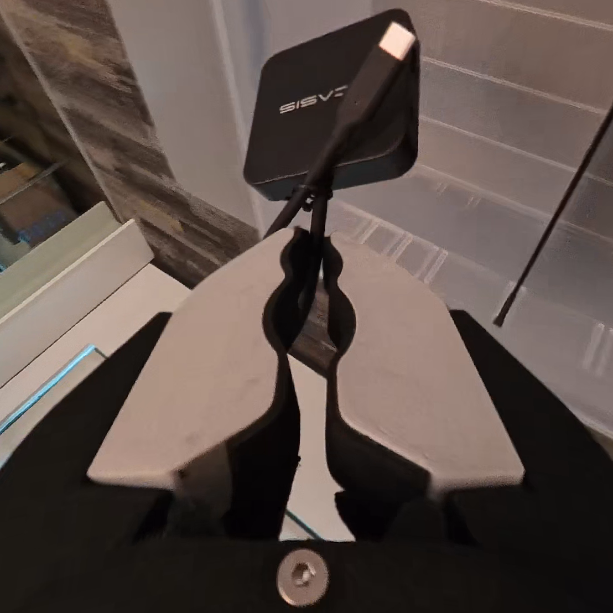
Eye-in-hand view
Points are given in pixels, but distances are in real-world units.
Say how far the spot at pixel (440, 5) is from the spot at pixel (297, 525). ~2.549 m
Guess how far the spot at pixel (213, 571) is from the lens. ~0.054 m
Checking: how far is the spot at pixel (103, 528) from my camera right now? ~0.062 m
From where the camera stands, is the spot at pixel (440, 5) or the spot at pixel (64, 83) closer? The spot at pixel (440, 5)
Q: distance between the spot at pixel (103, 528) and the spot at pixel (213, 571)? ~0.018 m
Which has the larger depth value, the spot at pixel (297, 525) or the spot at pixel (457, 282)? The spot at pixel (297, 525)
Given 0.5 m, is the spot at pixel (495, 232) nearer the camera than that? Yes
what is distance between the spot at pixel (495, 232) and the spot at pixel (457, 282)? ~0.045 m
